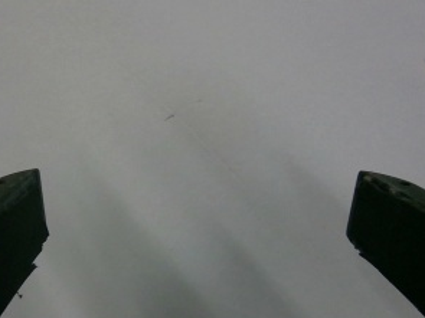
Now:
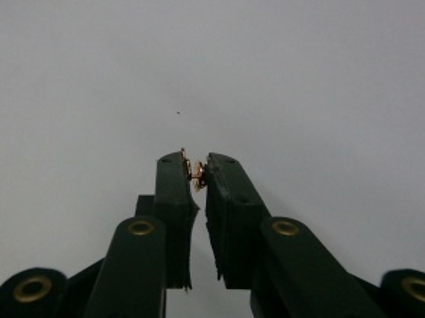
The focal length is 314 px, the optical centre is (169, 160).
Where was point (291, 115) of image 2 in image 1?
out of view
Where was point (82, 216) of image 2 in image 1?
[213, 23]
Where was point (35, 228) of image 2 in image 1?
[178, 26]
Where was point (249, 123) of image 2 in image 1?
out of view
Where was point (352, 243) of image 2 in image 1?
[422, 57]
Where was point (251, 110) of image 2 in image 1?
out of view
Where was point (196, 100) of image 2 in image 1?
out of view
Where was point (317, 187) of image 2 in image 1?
[396, 23]
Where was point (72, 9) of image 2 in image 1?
out of view
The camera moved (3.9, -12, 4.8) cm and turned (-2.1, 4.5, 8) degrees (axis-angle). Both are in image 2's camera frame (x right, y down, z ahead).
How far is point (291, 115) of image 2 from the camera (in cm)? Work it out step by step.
Same point in image 1: out of view, so can't triangulate
Depth by eye: about 16.2 cm
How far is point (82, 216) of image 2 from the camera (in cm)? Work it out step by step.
Same point in image 1: (213, 23)
Lens distortion: small
With the camera's turn undone = (213, 23) rotated by (2.1, -4.5, -8) degrees = (168, 7)
Disparity in y = 7 - 216 = -209 px
Pixels from centre = 7 - 160 = -153 px
Depth = (focal length * move down - pixels from centre * move ahead) / disparity = (314 * (-12) - (-153) * 4.8) / (-209) = (-3768 - (-734.4)) / (-209) = -3033.6 / (-209) = 14.5 cm
